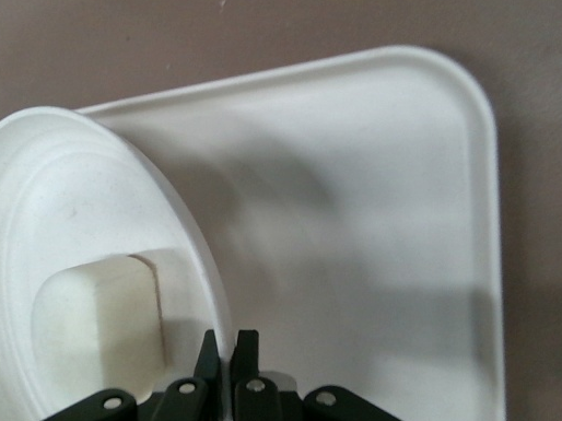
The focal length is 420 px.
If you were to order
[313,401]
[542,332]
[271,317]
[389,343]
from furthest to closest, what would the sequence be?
[271,317], [389,343], [542,332], [313,401]

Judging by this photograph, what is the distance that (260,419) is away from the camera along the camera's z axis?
0.10 meters

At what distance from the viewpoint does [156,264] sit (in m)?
0.18

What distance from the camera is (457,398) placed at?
166mm

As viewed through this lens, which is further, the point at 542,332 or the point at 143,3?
the point at 143,3

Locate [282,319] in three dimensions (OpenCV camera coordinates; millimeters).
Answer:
(0, 49, 192)

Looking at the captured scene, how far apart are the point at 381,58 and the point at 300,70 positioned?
3.2 centimetres

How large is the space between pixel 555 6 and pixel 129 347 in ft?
0.62

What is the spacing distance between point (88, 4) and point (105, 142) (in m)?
0.10

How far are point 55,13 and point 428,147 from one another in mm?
215

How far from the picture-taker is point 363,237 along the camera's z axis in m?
0.17

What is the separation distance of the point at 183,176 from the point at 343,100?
8.7cm

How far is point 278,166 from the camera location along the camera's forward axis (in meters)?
0.18

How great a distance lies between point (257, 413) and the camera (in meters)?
0.10

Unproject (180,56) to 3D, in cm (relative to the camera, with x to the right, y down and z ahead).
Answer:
(-4.8, -7.4, 19.8)

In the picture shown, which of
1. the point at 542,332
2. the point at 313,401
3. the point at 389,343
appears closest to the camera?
the point at 313,401

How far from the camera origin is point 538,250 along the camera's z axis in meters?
0.15

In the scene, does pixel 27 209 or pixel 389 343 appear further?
pixel 27 209

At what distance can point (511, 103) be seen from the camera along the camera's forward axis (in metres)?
0.15

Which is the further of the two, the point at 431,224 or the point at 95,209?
the point at 95,209

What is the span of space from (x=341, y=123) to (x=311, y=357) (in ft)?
0.34

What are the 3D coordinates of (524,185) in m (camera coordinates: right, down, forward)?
(0.083, -0.009, 0.149)

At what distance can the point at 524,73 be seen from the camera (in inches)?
5.65
